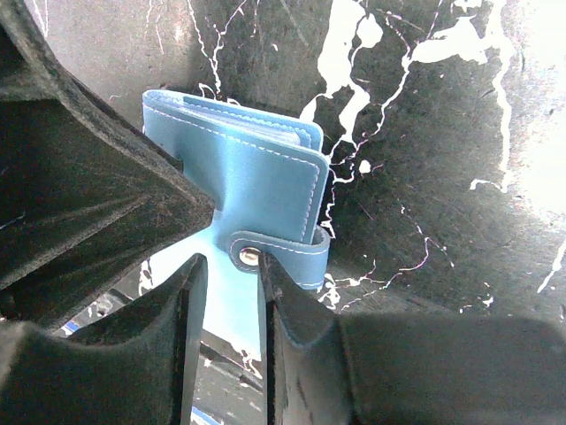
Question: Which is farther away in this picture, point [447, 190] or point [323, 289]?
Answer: point [323, 289]

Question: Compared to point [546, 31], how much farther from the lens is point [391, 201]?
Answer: 37 millimeters

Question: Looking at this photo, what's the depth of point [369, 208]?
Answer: 145 millimeters

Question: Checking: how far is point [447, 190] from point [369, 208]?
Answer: 27 millimeters

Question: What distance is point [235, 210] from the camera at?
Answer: 146 millimeters

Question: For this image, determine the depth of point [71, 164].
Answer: 87 millimeters

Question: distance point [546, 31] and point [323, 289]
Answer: 116 millimeters

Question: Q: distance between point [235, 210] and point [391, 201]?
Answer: 57 millimeters

